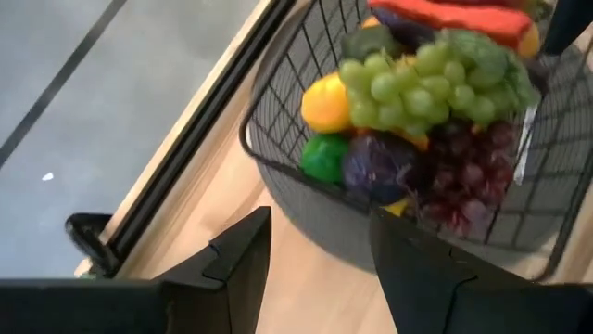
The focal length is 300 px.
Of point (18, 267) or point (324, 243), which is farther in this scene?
point (18, 267)

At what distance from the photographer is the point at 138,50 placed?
1.43m

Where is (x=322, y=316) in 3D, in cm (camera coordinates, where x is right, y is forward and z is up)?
(2.4, 29.9, -14.7)

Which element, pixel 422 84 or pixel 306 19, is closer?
pixel 422 84

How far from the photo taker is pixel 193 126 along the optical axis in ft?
1.14

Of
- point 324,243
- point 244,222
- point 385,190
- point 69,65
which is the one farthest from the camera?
point 69,65

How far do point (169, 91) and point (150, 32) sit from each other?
13.45 inches

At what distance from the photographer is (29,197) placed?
133.3 cm

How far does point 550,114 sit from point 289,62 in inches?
11.39

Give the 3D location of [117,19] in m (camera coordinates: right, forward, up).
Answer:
(-0.905, 1.482, 0.746)

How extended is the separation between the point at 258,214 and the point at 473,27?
0.899 feet

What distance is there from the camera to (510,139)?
0.21 metres

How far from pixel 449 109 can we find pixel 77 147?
5.228 feet

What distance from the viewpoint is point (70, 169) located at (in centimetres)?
133.6

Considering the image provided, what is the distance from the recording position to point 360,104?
20.2 centimetres

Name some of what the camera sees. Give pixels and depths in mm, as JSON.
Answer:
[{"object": "red chilli", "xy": [460, 17], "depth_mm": 266}, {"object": "lemon", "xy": [323, 102], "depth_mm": 253}]

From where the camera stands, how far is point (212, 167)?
1.143ft

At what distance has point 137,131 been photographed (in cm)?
133.2
